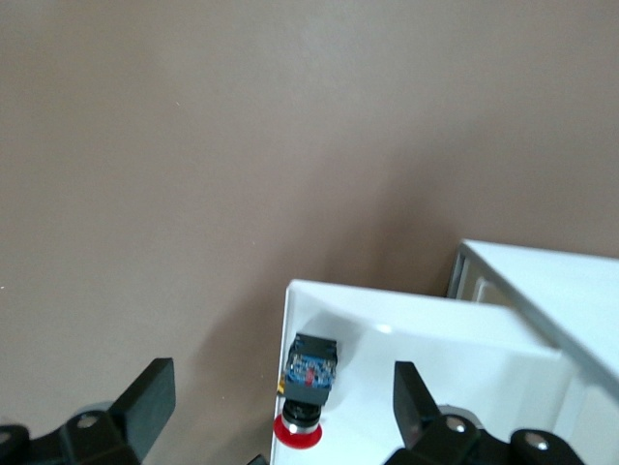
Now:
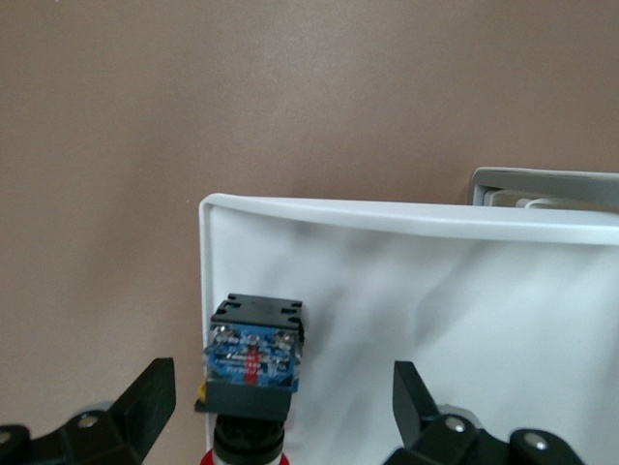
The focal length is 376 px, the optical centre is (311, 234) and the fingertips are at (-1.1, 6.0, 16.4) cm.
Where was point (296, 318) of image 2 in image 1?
[334, 352]
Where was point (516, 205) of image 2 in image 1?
[474, 291]
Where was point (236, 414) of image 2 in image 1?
[298, 400]
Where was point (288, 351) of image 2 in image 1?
[329, 372]
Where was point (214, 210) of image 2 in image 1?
[294, 293]
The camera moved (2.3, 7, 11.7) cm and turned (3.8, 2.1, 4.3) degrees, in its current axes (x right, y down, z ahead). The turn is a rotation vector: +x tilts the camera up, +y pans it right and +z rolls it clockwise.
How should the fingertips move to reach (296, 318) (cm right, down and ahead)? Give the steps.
In image 1: (334, 352)
Lens distortion: small
With the camera's turn undone = (334, 352) rotated by (-3.8, -2.1, -4.3) degrees = (330, 378)
Disparity in y = 378 - 318 = 60 px
Pixels from centre = 378 - 234 = 144 px
Depth = (focal length * move down - pixels from centre * move ahead) / disparity = (376 * 7 - 144 * 11.7) / 60 = (2632 - 1684.8) / 60 = 947.2 / 60 = 15.8 cm
Right of the camera = (x - centre x) * depth / focal length = (296 - 311) * 15.8 / 376 = -0.6 cm
Down from the camera = (y - centre y) * depth / focal length = (318 - 234) * 15.8 / 376 = 3.5 cm
From the fingertips = (right, down, depth) - fingertips = (-0.6, 3.5, 15.8) - (-1.1, 6.0, 16.4) = (0.5, -2.5, -0.6) cm
Would closing now pinch that exact spot? no
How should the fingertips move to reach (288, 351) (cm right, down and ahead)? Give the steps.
In image 1: (329, 372)
Lens distortion: small
With the camera's turn undone = (329, 372) rotated by (-3.8, -2.1, -4.3) degrees = (327, 399)
Disparity in y = 399 - 351 = 48 px
Pixels from centre = 399 - 234 = 165 px
Depth = (focal length * move down - pixels from centre * move ahead) / disparity = (376 * 7 - 165 * 11.7) / 48 = (2632 - 1930.5) / 48 = 701.5 / 48 = 14.6 cm
Right of the camera = (x - centre x) * depth / focal length = (288 - 311) * 14.6 / 376 = -0.9 cm
Down from the camera = (y - centre y) * depth / focal length = (351 - 234) * 14.6 / 376 = 4.5 cm
From the fingertips = (right, down, depth) - fingertips = (-0.9, 4.5, 14.6) - (-1.1, 6.0, 16.4) = (0.2, -1.5, -1.8) cm
Would closing now pinch that exact spot? maybe
